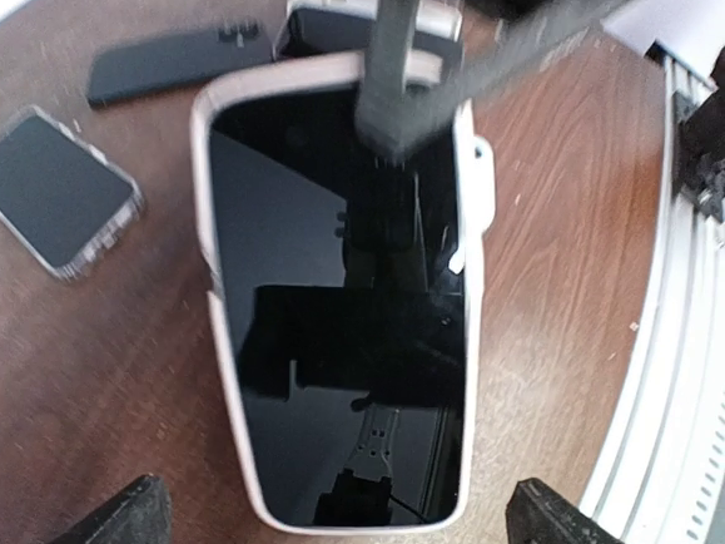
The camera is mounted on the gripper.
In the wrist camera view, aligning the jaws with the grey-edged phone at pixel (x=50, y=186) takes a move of 19 cm to the left and 6 cm up.
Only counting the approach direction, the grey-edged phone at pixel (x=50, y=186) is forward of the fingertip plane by 17 cm.
